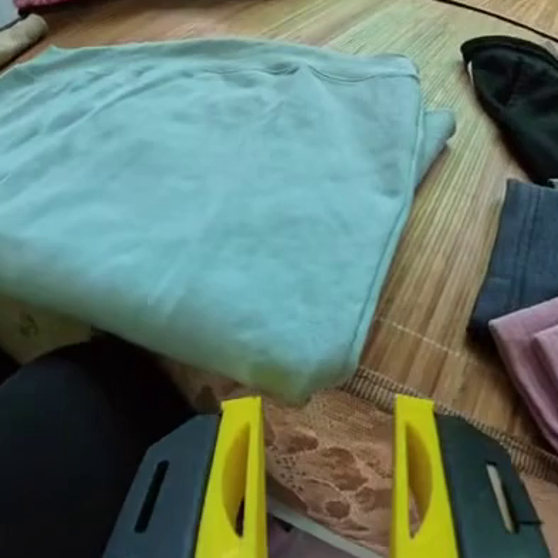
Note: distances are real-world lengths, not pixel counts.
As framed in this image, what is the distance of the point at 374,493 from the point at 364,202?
146 mm

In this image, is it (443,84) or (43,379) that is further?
(443,84)

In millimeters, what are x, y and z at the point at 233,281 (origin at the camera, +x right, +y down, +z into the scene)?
(-19, 1, 173)

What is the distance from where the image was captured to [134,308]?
6.95 inches

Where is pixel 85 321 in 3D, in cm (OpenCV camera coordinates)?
(-10.1, 1.6, 19.8)

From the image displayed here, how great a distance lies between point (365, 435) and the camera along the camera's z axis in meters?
0.165

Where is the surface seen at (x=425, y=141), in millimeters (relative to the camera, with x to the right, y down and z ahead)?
(90, -95, 250)

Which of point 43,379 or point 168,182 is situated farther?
point 168,182

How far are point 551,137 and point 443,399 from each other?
0.248 metres

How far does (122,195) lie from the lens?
227 mm

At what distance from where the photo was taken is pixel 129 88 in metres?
0.326

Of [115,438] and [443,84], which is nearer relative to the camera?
[115,438]

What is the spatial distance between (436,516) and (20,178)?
321 mm

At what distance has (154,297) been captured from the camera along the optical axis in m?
0.176

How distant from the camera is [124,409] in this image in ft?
0.592

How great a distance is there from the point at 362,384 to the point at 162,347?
9.0 centimetres

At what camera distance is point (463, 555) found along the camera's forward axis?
54 millimetres

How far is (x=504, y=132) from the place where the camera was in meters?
0.292

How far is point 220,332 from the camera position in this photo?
15.9 centimetres

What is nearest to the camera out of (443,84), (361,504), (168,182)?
(361,504)

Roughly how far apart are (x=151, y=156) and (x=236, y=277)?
0.125 meters

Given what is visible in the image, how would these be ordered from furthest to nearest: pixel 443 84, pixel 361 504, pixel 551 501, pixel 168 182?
pixel 443 84
pixel 168 182
pixel 361 504
pixel 551 501

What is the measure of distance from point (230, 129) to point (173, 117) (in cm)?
5.0
